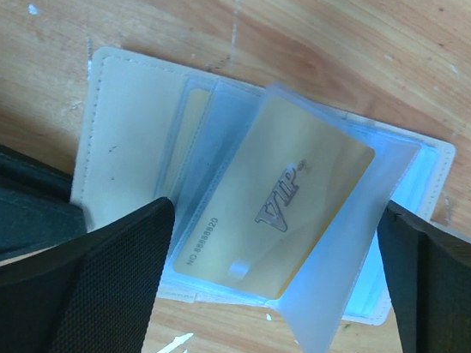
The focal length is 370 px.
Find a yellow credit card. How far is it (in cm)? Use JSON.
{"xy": [299, 163], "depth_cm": 14.0}
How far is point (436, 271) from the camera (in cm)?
9.1
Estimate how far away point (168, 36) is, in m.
0.144
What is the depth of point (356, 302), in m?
0.196
